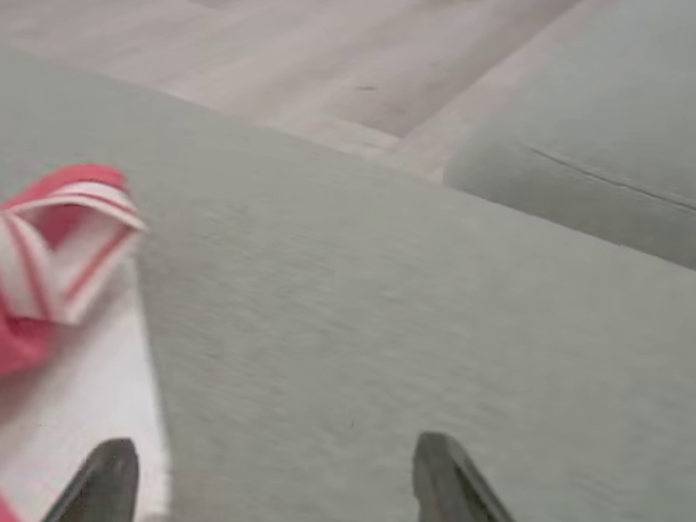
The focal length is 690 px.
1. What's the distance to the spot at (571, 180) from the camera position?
454 millimetres
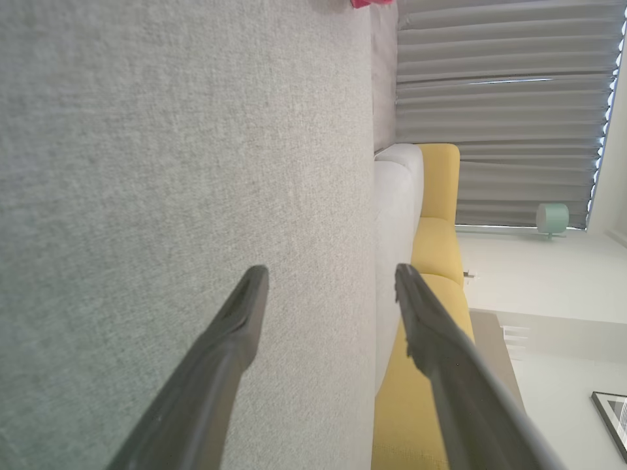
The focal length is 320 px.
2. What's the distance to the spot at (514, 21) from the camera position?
2912 millimetres
